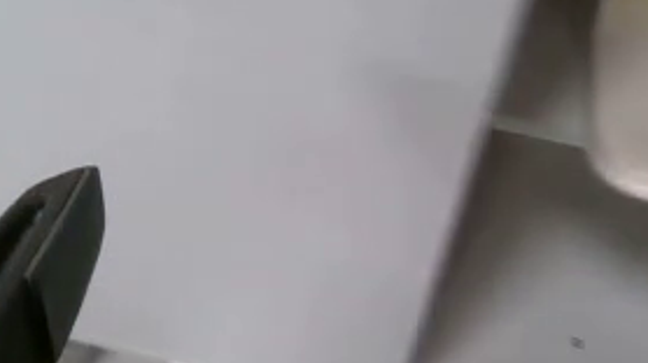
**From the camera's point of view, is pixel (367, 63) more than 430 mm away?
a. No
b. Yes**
a

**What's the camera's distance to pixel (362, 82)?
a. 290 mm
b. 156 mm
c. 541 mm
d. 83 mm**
a

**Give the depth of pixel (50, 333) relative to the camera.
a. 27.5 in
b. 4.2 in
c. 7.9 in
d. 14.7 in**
b

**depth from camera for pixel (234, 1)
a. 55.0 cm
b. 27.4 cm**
b

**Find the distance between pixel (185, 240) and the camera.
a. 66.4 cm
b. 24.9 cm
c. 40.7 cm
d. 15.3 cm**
c

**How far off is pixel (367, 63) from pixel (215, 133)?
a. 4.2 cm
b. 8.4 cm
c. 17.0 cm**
b

